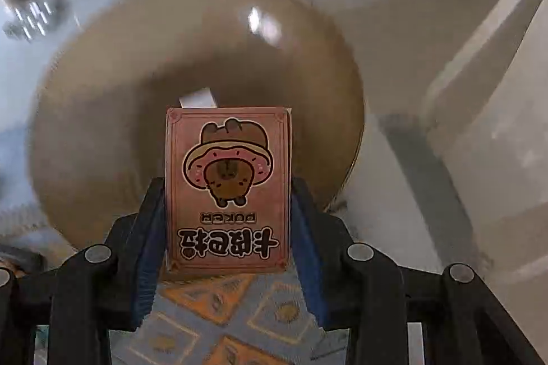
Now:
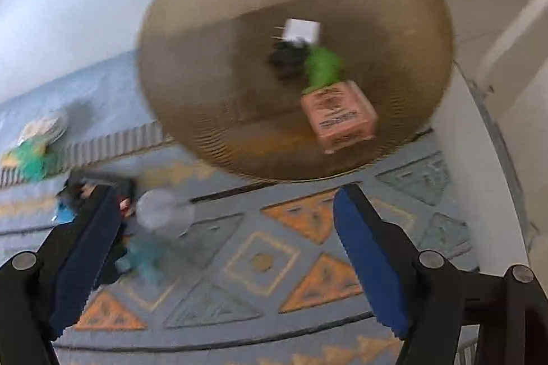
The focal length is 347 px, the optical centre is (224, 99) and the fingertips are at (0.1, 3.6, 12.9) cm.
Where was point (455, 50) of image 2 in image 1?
[365, 115]
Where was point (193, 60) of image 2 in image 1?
[88, 136]
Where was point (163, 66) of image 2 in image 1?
[56, 143]
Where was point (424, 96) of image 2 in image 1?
[331, 166]
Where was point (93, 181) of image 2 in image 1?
[4, 255]
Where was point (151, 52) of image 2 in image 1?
[43, 128]
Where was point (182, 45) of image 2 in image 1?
[76, 119]
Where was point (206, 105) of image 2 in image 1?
[103, 183]
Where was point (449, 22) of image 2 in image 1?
[358, 83]
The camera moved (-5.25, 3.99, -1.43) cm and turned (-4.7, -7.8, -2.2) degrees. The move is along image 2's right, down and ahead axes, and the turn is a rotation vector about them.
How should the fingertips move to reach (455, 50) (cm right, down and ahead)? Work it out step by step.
Match in image 1: (365, 115)
Lens distortion: too large to triangulate
Depth ≈ 21.2 cm
Right of the camera ≈ 17.0 cm
Down from the camera ≈ -3.6 cm
Offset = (right, down, depth) - fingertips = (17.0, -3.6, 21.2) - (0.1, 3.6, 12.9) = (16.9, -7.2, 8.3) cm
Between the fingers? no
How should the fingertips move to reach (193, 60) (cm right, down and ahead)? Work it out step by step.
Match in image 1: (88, 136)
Lens distortion: too large to triangulate
Depth ≈ 32.8 cm
Right of the camera = (x - centre x) × depth / focal length = (193 - 224) × 32.8 / 347 = -2.9 cm
Down from the camera = (y - centre y) × depth / focal length = (60 - 99) × 32.8 / 347 = -3.7 cm
Offset = (right, down, depth) - fingertips = (-2.9, -3.7, 32.8) - (0.1, 3.6, 12.9) = (-3.0, -7.3, 19.9) cm
Between the fingers? no
